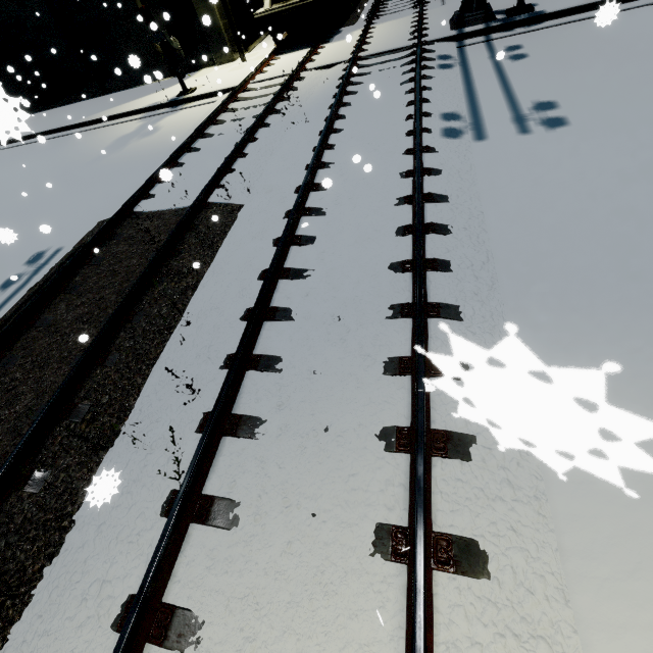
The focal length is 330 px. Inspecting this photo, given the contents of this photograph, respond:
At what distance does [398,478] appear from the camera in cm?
281

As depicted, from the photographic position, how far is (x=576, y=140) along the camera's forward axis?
18.7 feet

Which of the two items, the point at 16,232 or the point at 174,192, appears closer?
the point at 174,192

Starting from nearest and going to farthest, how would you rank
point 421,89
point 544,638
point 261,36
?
1. point 544,638
2. point 421,89
3. point 261,36

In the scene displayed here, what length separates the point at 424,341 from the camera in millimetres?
3568

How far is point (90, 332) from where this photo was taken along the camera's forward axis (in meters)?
5.23

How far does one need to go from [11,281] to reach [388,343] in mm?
8532

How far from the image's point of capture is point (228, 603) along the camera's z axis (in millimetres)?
2561

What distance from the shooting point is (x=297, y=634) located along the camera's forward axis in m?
2.36

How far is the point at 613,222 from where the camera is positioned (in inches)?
171

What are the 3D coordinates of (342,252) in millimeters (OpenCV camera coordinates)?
(240, -1123, 4957)

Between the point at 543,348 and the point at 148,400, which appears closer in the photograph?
the point at 543,348

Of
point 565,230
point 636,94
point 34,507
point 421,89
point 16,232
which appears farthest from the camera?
point 16,232

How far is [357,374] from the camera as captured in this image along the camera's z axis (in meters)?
3.56

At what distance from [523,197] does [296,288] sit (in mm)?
3808

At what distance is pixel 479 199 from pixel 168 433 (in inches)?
217

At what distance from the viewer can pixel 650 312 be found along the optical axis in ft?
11.4

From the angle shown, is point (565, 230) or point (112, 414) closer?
point (112, 414)

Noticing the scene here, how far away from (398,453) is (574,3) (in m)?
13.9

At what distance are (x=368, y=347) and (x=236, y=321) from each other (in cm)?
191

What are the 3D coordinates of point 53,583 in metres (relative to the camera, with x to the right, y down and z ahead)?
(-2.52, 2.37, 3.02)

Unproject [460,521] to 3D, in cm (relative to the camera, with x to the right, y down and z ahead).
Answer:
(105, 153, 255)

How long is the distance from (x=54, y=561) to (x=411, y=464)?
3571mm
